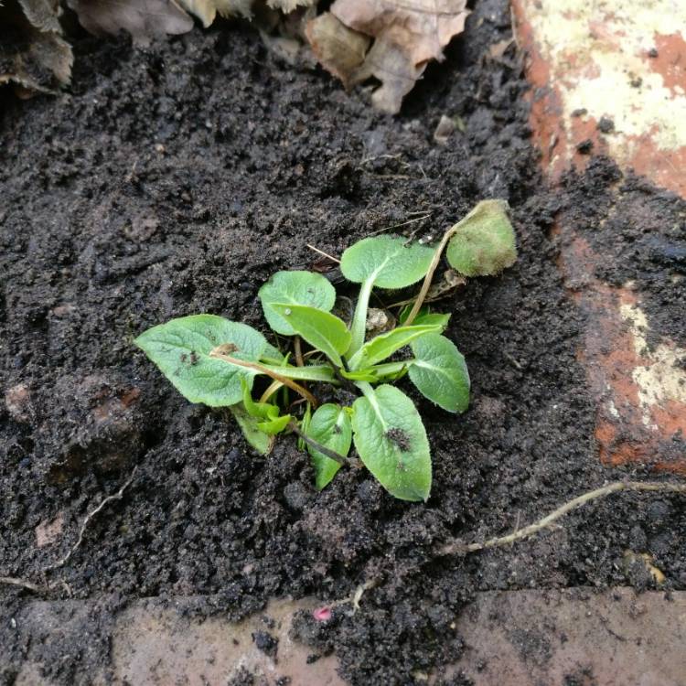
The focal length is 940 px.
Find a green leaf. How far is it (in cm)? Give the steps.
Location: (195, 358)
Edge pixels: (134, 340), (257, 372)
Apparent size = √((257 − 134)² + (372 − 340)²) = 127 px
Physical size ≈ 7.2 cm
Depth = focal length × physical size / apparent size = 940 × 7.2 / 127 = 53.3 cm
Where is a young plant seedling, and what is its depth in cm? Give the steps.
Location: (341, 357)
Edge pixels: (190, 401), (514, 258)
Apparent size = √((514 − 190)² + (401 − 258)²) = 354 px
Physical size ≈ 20.2 cm
Depth = focal length × physical size / apparent size = 940 × 20.2 / 354 = 53.6 cm
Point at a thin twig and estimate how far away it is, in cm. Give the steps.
Location: (265, 372)
Edge pixels: (211, 350), (318, 403)
Apparent size = √((318 − 211)² + (403 − 350)²) = 119 px
Physical size ≈ 6.7 cm
Depth = focal length × physical size / apparent size = 940 × 6.7 / 119 = 52.9 cm
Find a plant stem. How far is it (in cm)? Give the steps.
Location: (435, 264)
Edge pixels: (404, 325), (478, 203)
Apparent size = √((478 − 404)² + (325 − 203)²) = 143 px
Physical size ≈ 8.6 cm
Depth = focal length × physical size / apparent size = 940 × 8.6 / 143 = 56.5 cm
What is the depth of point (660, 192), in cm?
57.5
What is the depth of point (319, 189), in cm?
61.7
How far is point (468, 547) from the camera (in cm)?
50.1
